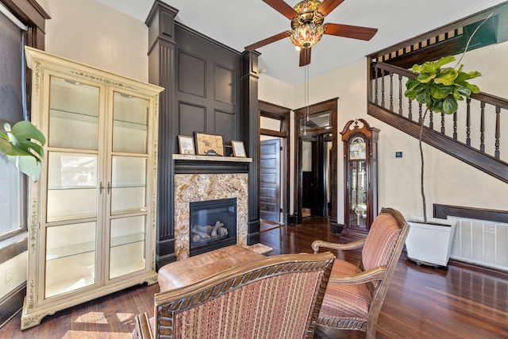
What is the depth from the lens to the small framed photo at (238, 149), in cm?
360.4
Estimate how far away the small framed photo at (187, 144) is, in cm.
306.4
